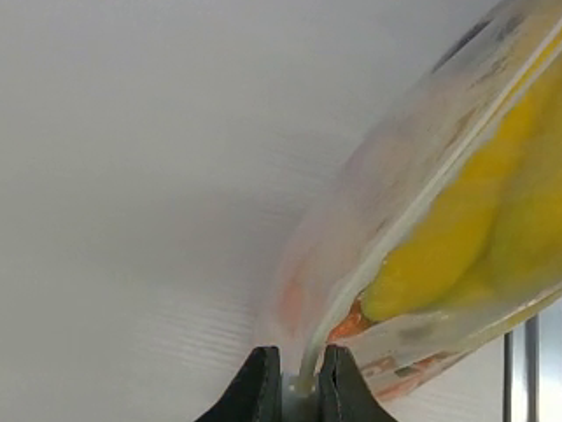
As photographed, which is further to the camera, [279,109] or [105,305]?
[279,109]

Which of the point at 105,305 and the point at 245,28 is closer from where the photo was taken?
the point at 105,305

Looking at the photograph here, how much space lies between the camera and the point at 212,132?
47.7 centimetres

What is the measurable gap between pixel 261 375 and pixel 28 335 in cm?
29.7

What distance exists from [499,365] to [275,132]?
219 millimetres

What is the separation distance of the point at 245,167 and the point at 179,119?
0.057 metres

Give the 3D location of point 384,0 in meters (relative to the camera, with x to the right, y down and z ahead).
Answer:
(0.085, -0.172, 0.579)

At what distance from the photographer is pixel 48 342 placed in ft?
1.255

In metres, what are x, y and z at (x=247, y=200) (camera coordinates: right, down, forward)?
(-0.022, -0.006, 0.456)

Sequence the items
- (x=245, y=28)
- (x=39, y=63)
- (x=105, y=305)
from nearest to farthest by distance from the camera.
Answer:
(x=105, y=305) → (x=39, y=63) → (x=245, y=28)

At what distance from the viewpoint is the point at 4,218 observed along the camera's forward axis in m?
0.415

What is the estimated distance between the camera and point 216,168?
18.23 inches

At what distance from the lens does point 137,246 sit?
16.67 inches

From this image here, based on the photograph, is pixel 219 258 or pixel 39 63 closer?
pixel 219 258

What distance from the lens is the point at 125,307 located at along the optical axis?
40.2 centimetres

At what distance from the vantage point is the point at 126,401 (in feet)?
1.228

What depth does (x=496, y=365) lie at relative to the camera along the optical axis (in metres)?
0.434

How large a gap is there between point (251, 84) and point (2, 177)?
0.600 ft

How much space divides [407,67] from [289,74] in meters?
0.098

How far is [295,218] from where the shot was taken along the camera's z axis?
0.456 m

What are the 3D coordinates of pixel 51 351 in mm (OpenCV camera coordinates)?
(-129, 79, 380)

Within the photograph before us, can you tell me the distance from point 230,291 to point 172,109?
13.9 cm

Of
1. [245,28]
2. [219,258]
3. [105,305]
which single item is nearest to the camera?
[105,305]
